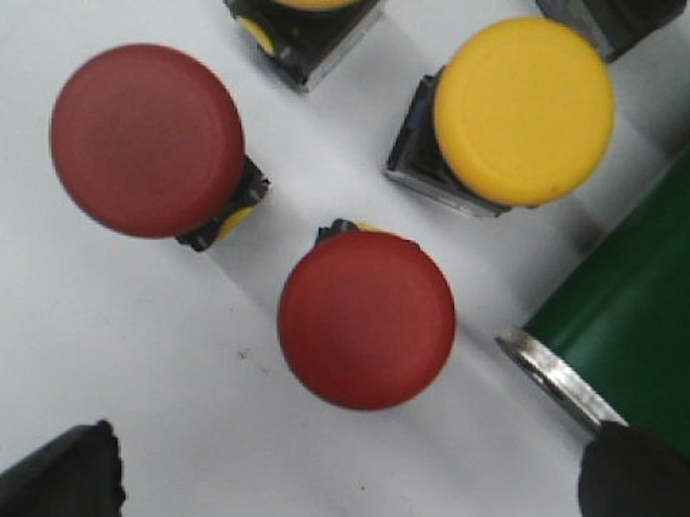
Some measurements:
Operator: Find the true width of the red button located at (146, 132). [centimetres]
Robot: approximately 3.7 cm
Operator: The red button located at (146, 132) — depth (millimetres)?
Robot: approximately 140 mm
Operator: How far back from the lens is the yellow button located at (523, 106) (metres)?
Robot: approximately 0.146 m
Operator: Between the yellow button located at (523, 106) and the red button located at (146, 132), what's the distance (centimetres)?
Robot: approximately 7.7 cm
